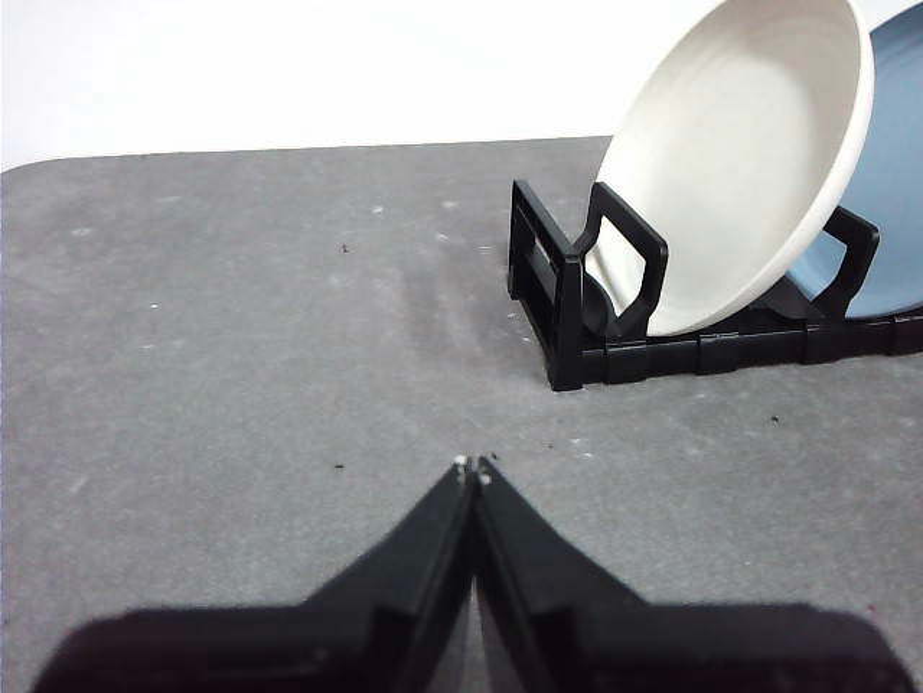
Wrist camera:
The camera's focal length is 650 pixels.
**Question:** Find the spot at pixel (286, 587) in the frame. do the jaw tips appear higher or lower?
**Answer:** In the frame, the jaw tips appear higher than the spot at pixel (286, 587).

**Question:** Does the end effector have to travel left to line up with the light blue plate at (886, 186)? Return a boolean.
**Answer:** False

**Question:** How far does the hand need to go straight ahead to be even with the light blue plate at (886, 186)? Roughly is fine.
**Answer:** 0.29 metres or so.

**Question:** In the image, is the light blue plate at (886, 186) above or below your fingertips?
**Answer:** The light blue plate at (886, 186) appears above the fingertips in the image.

